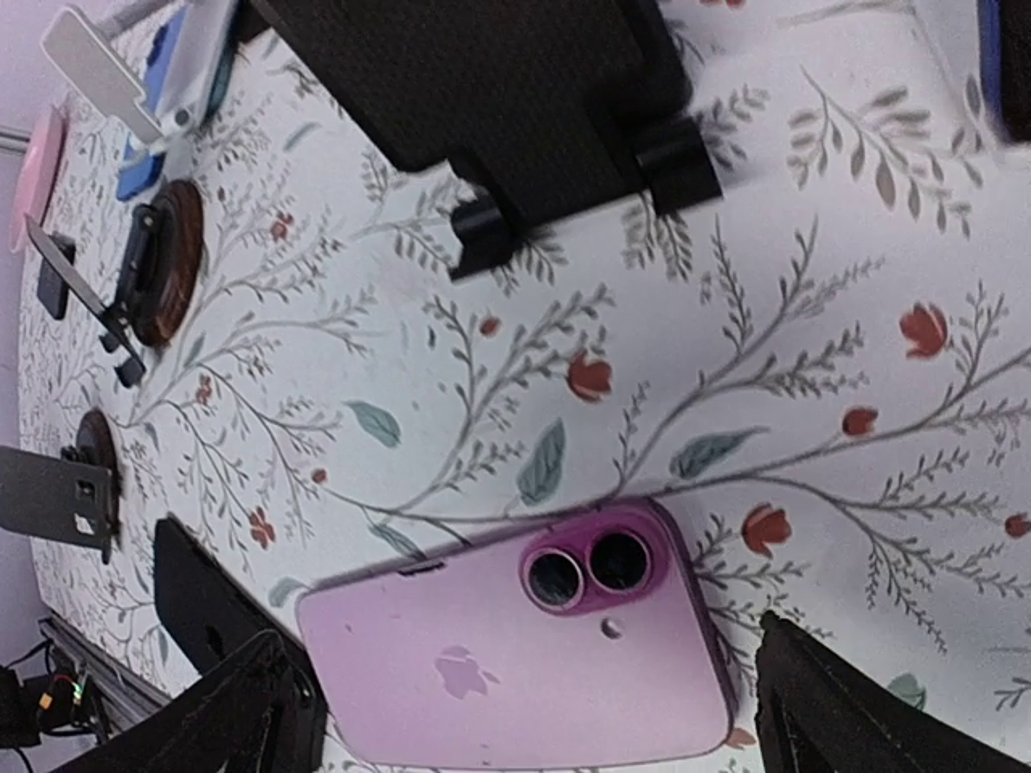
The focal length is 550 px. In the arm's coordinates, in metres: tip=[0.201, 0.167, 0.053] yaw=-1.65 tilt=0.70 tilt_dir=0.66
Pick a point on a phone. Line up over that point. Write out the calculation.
Phone: pixel (553, 644)
Where the gripper would land: (595, 608)
Error right in the image ≈ -0.014 m
Error up in the image ≈ -0.014 m
Image right, in the arm's axes = (cos(yaw), sin(yaw)) = (cos(-1.65), sin(-1.65)) = (-0.079, -0.997)
Image up, in the arm's axes = (-sin(yaw), cos(yaw)) = (0.997, -0.079)
Move = error right × image right + error up × image up = -0.014 × (-0.079, -0.997) + (-0.014) × (0.997, -0.079) = (-0.013, 0.015) m
Goal = tip + move = (0.201, 0.167) + (-0.013, 0.015) = (0.188, 0.182) m
Distance to move = √((-0.013)² + 0.015²) = 0.01985 m
Lined up before moving (within 0.02 m)? 0.01985 < 0.02, so yes
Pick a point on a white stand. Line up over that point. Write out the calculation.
White stand: pixel (155, 129)
Where the gripper would land: (595, 608)
Error right in the image ≈ -0.219 m
Error up in the image ≈ 0.196 m
Image right, in the arm's axes = (cos(yaw), sin(yaw)) = (cos(-1.65), sin(-1.65)) = (-0.079, -0.997)
Image up, in the arm's axes = (-sin(yaw), cos(yaw)) = (0.997, -0.079)
Move = error right × image right + error up × image up = -0.219 × (-0.079, -0.997) + 0.196 × (0.997, -0.079) = (0.213, 0.203) m
Goal = tip + move = (0.201, 0.167) + (0.213, 0.203) = (0.414, 0.370) m
Distance to move = √(0.213² + 0.203²) = 0.294 m
Lined up before moving (within 0.02 m)? 0.294 ≥ 0.02, so no
